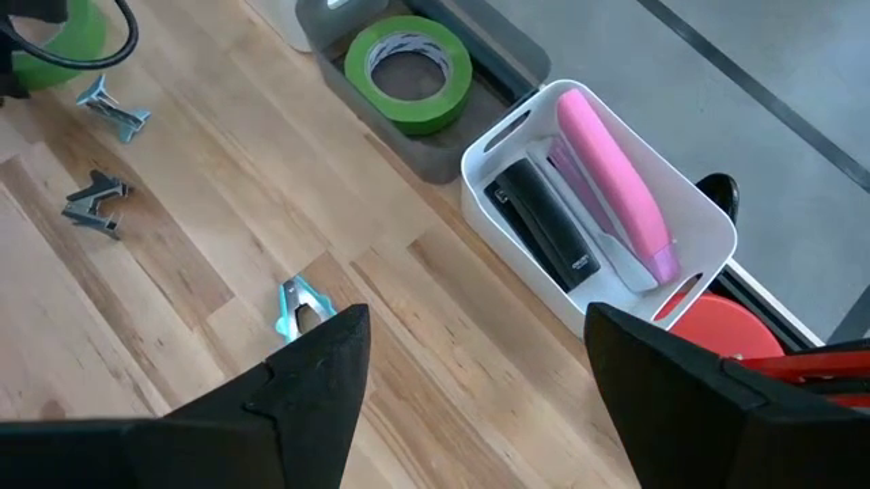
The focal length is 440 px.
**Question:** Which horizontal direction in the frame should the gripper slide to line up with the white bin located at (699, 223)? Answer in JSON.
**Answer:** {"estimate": "right"}

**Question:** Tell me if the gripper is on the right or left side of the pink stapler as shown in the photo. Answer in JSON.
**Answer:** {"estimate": "left"}

